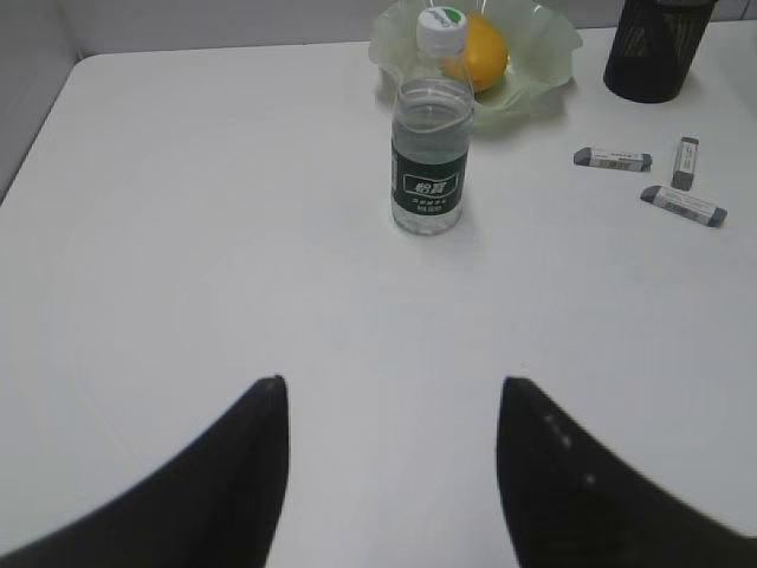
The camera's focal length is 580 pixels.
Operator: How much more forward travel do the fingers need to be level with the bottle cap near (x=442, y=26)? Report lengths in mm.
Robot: 293
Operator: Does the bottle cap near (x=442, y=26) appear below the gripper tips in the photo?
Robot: no
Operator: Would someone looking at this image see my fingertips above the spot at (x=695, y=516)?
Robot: yes
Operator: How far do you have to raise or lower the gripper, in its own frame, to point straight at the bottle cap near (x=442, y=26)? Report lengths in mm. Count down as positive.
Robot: -82
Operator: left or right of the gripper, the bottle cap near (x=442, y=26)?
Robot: right
